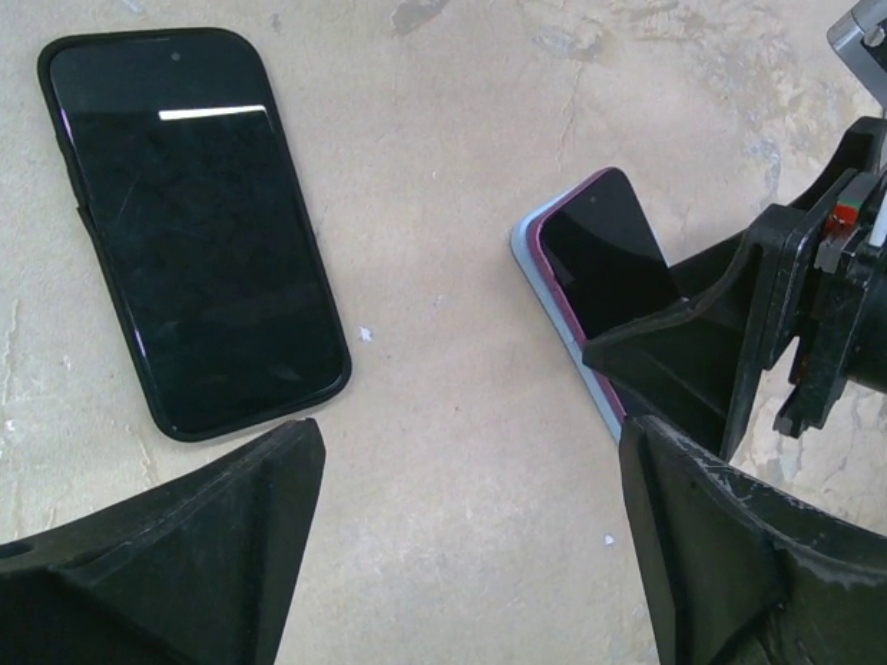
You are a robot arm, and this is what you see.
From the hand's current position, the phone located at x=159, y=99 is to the left.
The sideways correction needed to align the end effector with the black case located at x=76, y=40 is 0.142 m left.
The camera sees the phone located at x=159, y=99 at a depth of 0.226 m.
